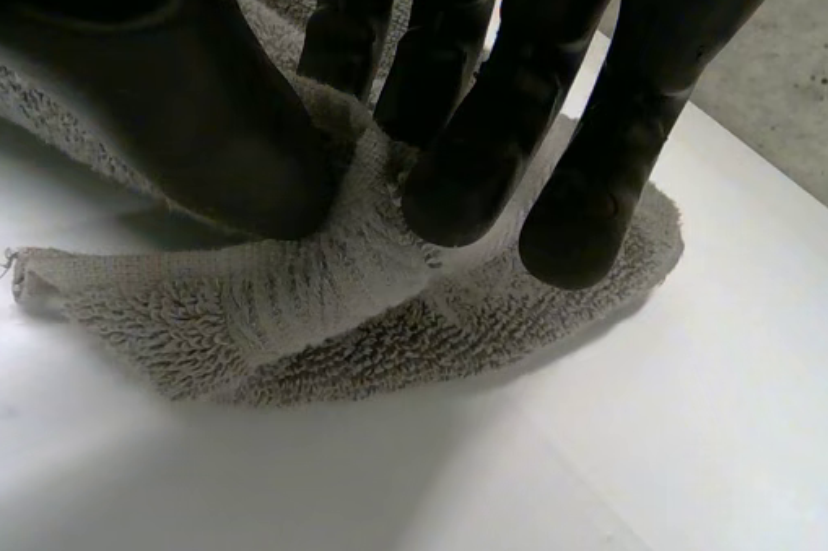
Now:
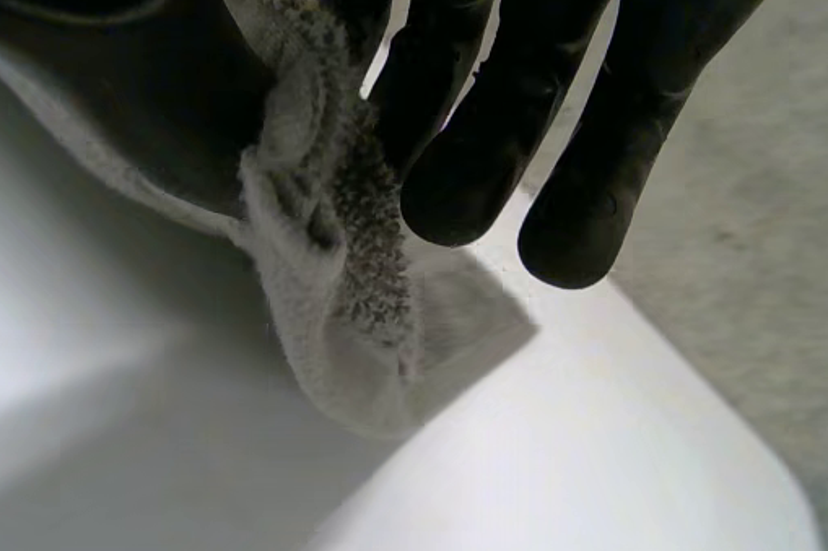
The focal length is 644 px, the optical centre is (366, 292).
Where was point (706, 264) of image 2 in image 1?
out of view
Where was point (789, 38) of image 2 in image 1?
out of view
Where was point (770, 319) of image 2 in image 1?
out of view
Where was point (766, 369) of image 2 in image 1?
out of view
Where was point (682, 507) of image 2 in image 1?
out of view
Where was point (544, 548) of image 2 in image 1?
out of view
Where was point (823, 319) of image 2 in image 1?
out of view
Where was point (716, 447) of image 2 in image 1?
out of view
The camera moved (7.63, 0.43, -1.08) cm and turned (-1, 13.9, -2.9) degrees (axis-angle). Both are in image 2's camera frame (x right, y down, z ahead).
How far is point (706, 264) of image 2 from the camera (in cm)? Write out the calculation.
In image 1: out of view, so can't triangulate
Depth by eye ≈ 61.7 cm
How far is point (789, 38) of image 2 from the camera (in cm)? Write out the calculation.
In image 1: out of view, so can't triangulate
Depth by eye ≈ 54.2 cm
